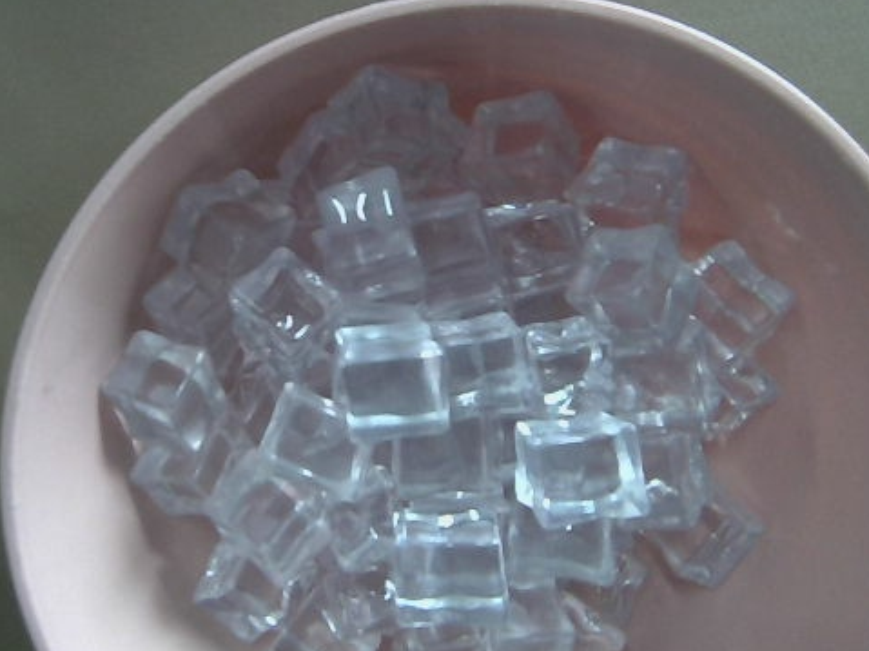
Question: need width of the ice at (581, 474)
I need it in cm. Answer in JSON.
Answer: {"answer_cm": 2.9}

